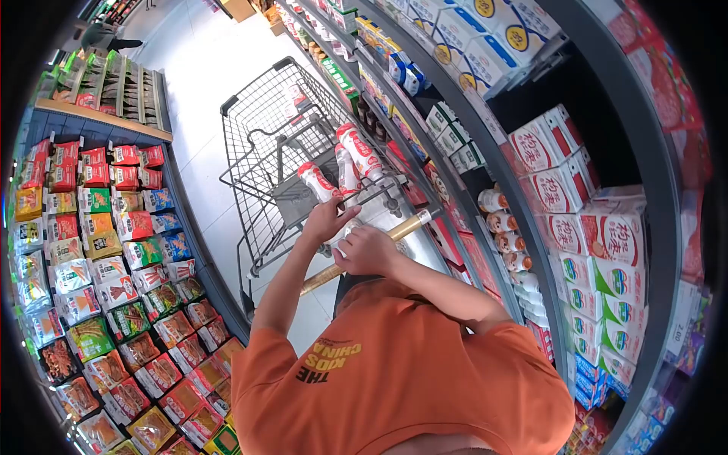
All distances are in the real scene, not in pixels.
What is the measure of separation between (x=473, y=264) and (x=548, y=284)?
55.2cm

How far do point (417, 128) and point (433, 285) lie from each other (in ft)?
1.40

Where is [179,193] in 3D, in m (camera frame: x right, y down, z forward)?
(-1.453, -0.315, 1.447)

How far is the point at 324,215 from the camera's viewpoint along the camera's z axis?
1.690ft

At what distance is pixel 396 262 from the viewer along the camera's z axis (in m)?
0.42

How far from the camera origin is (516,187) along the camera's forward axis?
0.32 metres

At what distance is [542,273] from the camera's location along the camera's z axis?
0.33 metres

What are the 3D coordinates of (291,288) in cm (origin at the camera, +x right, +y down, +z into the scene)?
(-13.4, 10.7, 42.8)

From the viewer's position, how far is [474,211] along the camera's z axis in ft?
1.89

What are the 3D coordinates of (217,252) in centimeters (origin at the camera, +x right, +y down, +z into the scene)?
(-109.4, 14.8, 155.1)

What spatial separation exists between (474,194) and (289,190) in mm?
565

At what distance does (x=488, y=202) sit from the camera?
1.703 feet

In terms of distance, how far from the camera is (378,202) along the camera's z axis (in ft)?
4.55

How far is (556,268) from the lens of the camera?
0.989 feet

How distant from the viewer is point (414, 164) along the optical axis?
870 mm

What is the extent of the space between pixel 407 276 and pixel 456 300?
0.10m
